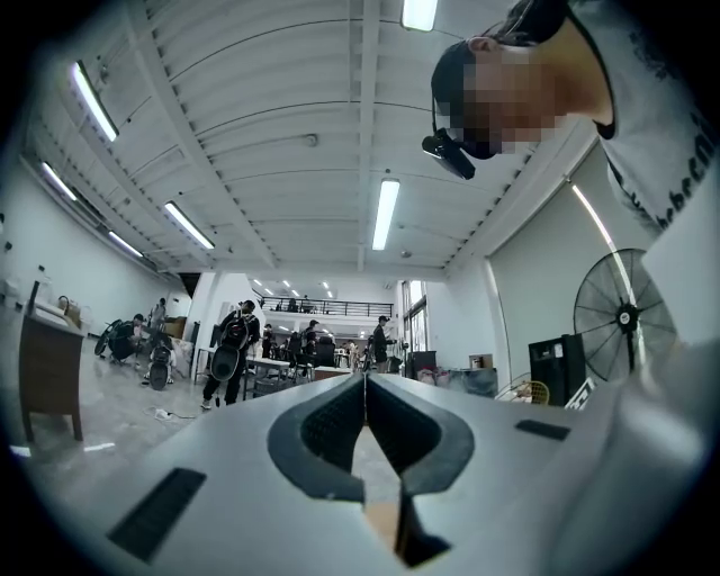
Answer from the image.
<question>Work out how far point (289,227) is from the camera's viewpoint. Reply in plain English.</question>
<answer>By my estimate, point (289,227) is 2.56 metres from the camera.</answer>
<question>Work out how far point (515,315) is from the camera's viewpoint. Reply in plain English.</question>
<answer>By my estimate, point (515,315) is 1.96 metres from the camera.</answer>
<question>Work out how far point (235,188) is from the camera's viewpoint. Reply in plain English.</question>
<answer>By my estimate, point (235,188) is 1.77 metres from the camera.</answer>
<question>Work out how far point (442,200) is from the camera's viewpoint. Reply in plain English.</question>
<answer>By my estimate, point (442,200) is 1.98 metres from the camera.</answer>
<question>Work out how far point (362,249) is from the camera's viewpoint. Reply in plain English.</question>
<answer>By my estimate, point (362,249) is 2.79 metres from the camera.</answer>
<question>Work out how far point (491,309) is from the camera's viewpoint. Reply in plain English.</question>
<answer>By my estimate, point (491,309) is 2.23 metres from the camera.</answer>
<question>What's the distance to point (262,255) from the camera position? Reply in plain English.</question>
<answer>The distance between the lens and point (262,255) is 2.97 metres.</answer>
